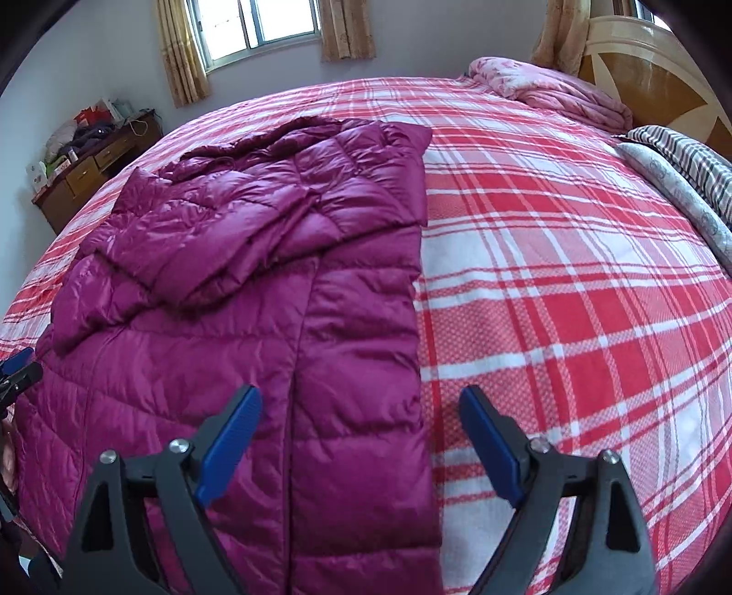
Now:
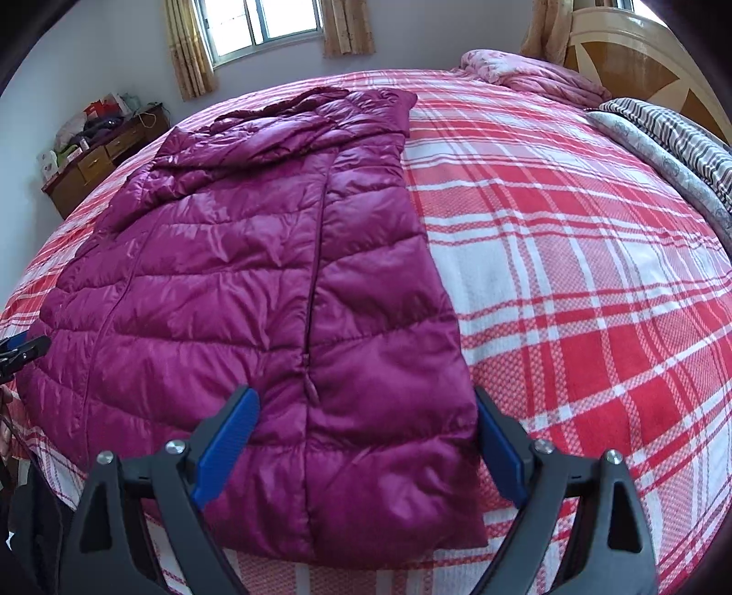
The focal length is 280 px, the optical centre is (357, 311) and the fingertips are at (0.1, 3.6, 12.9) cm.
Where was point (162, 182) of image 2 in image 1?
[98, 295]
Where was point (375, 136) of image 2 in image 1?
[375, 237]
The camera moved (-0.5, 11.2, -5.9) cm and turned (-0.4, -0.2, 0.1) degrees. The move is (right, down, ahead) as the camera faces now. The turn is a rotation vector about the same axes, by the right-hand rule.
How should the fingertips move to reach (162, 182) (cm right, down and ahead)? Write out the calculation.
Match in image 1: (98, 295)
Lens distortion: too large to triangulate
Depth by eye ≈ 20.3 cm
Right of the camera ≈ -19.1 cm
Down from the camera ≈ -12.6 cm
Offset = (right, down, depth) - fingertips = (-19.1, -12.6, 20.3) - (0.1, 3.6, 12.9) = (-19.2, -16.2, 7.4) cm
If I closed now, would that point be between the fingertips? no
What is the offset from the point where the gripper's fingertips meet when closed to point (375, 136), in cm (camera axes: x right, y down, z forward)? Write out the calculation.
Match in image 1: (375, 237)
Lens distortion: too large to triangulate
Depth by eye ≈ 21.1 cm
Right of the camera ≈ 1.6 cm
Down from the camera ≈ -15.4 cm
Offset = (right, down, depth) - fingertips = (1.6, -15.4, 21.1) - (0.1, 3.6, 12.9) = (1.5, -19.0, 8.2) cm
If I closed now, would that point be between the fingertips? no
